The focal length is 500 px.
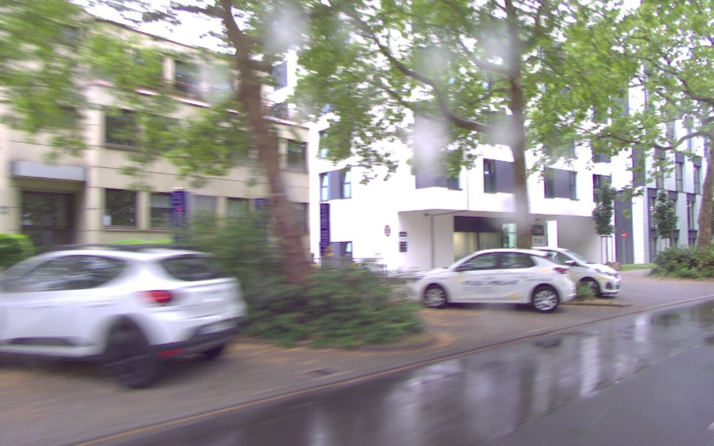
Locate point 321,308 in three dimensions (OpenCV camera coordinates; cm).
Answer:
(-58, 133, 794)

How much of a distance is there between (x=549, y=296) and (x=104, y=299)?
942cm

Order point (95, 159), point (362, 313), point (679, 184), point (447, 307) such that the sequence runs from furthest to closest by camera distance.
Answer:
point (679, 184) → point (95, 159) → point (447, 307) → point (362, 313)

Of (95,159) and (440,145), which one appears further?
(440,145)

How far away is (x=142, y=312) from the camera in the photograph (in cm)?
540

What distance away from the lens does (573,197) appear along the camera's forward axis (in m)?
37.1

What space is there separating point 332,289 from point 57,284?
3724 mm

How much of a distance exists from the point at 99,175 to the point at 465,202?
20450 mm

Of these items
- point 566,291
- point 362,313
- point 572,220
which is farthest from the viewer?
point 572,220

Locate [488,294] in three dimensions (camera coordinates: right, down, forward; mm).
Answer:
(3137, 1650, 11951)

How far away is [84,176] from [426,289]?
40.6ft

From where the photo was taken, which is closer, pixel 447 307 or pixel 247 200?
pixel 247 200

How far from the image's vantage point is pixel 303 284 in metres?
8.44

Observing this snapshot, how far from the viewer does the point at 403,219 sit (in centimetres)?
3124

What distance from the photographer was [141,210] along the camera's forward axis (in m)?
18.0

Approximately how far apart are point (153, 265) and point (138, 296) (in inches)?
16.1

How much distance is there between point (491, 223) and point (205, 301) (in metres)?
32.5

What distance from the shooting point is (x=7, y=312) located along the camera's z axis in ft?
19.7

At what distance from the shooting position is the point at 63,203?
1939cm

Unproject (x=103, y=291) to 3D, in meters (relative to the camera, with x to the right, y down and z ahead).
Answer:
(-2.96, 0.77, 5.67)

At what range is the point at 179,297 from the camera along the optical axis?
18.3ft

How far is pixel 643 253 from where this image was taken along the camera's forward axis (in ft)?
144

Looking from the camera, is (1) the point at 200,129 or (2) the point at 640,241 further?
(2) the point at 640,241
